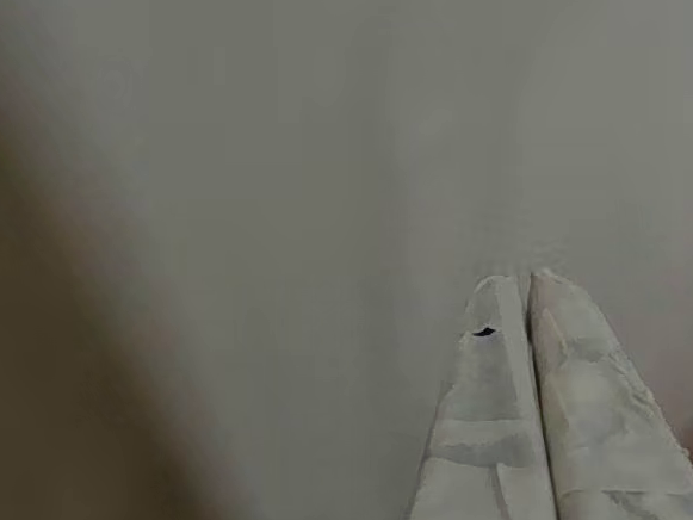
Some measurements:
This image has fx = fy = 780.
Let me know the depth of point (161, 111).
31.8 cm.

What is the true 3D distance from point (190, 329) to point (457, 273)?
15.1 cm.

Quick check: how far is point (472, 38) from point (249, 483)?
27.3 cm.

Order point (389, 325) and point (472, 38) by distance to the camera: which is closest?
Point (472, 38).

